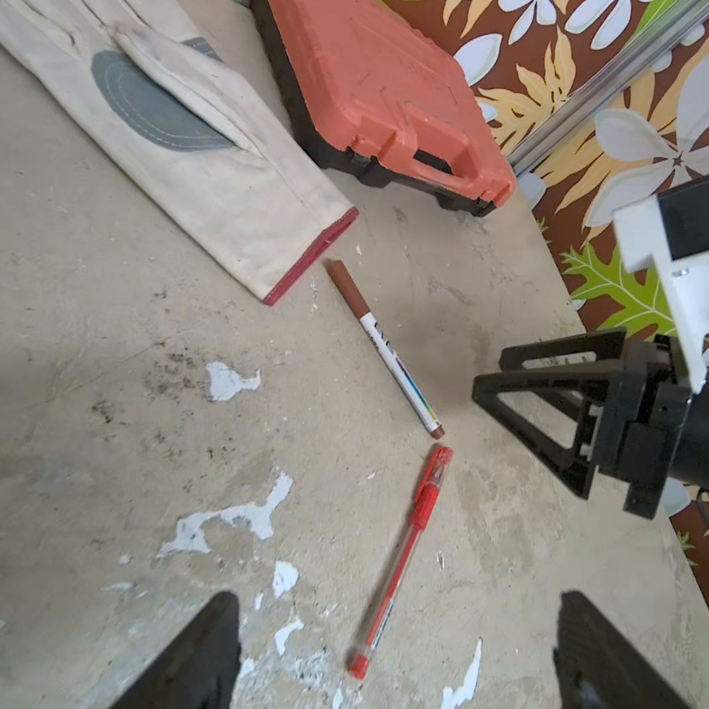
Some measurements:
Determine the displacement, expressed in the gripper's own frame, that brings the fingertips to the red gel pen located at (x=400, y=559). Right by 0.1 cm / down by 12.4 cm / forward by 12.3 cm.
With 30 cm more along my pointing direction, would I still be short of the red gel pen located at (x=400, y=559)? No.
